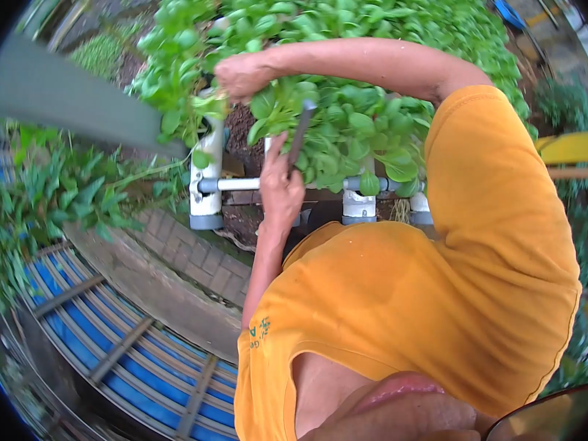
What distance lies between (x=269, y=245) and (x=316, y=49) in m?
0.288

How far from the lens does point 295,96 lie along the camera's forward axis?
338 millimetres

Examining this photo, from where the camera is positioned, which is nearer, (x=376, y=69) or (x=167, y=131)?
(x=376, y=69)

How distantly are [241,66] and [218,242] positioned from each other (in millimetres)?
1406

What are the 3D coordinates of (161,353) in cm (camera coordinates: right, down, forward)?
(-97.4, 96.4, 121.5)

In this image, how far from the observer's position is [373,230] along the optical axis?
0.837ft

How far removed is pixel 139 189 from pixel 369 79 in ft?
1.624

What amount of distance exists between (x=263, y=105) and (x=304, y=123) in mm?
85

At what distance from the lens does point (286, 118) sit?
0.391 meters

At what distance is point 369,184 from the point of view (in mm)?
415

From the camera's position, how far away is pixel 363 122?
32.0 centimetres

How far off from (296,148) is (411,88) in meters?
0.184

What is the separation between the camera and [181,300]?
1483mm

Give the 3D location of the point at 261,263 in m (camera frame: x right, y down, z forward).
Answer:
(-0.053, 0.071, 0.366)

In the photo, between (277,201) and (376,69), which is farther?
(277,201)

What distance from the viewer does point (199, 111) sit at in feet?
1.052

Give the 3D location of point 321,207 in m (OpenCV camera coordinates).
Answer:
(0.087, -0.043, 0.726)

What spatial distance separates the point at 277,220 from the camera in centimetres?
35.4

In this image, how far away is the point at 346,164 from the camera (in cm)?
39.4

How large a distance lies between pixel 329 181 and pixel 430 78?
282 millimetres
